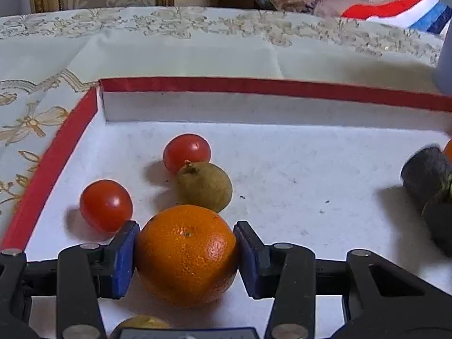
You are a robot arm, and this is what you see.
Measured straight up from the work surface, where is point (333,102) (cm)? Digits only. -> 2.2
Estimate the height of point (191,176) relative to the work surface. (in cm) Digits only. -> 2.2
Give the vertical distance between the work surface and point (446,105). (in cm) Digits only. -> 2.7
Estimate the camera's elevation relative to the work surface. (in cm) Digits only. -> 14.6
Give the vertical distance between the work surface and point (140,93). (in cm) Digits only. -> 2.5
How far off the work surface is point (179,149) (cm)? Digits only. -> 2.1
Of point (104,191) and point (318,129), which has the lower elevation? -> point (318,129)
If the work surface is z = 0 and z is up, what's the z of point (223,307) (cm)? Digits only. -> 0.0
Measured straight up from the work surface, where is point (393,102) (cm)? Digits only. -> 2.5
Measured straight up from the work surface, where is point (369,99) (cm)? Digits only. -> 2.6
